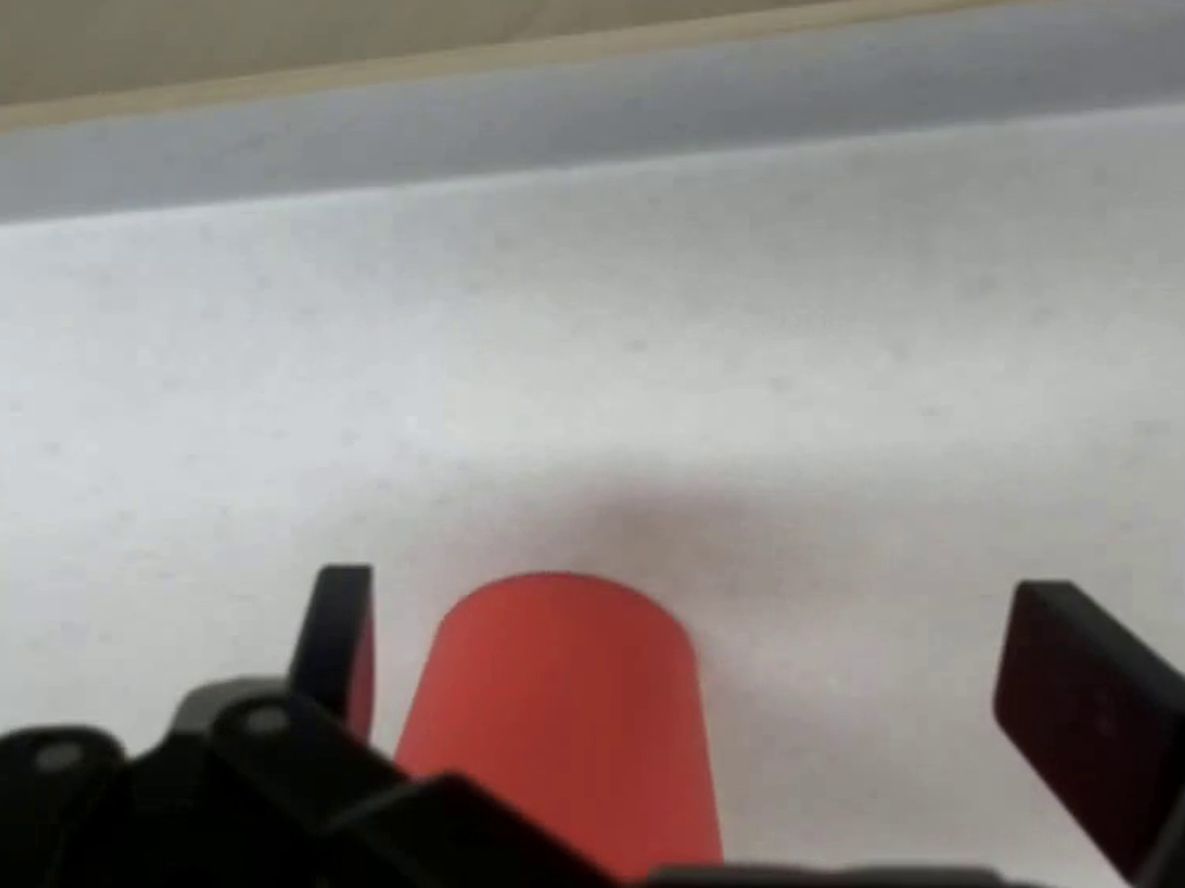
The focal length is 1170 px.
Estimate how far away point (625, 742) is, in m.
0.20
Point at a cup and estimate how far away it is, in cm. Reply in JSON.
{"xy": [566, 703], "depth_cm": 20.7}
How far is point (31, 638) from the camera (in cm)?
28.2
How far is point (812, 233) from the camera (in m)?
0.19
